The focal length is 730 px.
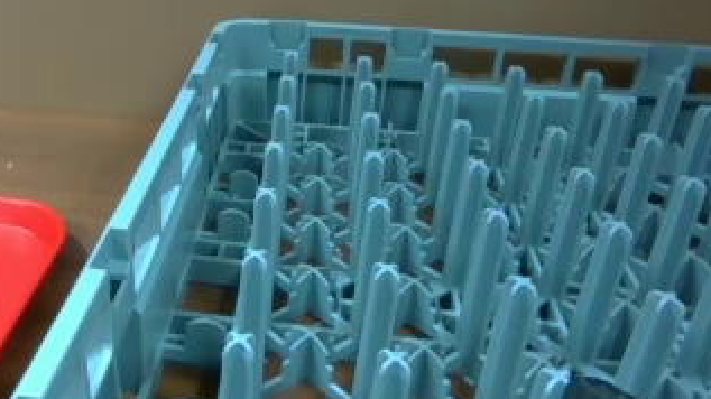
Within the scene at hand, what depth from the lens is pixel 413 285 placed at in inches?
15.67

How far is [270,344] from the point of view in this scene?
1.220ft

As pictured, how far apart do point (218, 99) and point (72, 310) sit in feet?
0.99

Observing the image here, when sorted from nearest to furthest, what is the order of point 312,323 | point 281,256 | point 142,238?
point 142,238 → point 312,323 → point 281,256

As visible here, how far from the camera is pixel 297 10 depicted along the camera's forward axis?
1.903 ft

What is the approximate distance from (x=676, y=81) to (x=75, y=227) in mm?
425

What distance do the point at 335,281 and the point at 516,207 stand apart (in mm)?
161

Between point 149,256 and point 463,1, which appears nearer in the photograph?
point 149,256

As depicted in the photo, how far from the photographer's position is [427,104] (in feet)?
1.91

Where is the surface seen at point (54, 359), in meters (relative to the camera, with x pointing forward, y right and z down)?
(0.220, -0.094, 0.051)

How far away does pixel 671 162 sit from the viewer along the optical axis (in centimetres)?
55.5

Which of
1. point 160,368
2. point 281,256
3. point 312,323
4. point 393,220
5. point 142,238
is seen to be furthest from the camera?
point 393,220

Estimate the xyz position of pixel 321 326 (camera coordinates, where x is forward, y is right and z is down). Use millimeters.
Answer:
(397, -19, 67)

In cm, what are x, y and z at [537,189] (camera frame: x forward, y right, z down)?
(49.0, 11.1, -0.7)

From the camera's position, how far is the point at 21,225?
447 mm

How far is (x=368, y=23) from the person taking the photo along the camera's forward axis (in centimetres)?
58.8

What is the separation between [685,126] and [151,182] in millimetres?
420

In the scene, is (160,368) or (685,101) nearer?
(160,368)

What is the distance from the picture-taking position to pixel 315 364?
352 millimetres

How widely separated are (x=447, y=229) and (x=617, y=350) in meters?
0.12

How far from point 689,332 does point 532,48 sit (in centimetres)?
26.0

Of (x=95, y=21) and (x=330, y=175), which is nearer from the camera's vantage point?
(x=330, y=175)

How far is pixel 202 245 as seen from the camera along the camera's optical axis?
43.5 cm
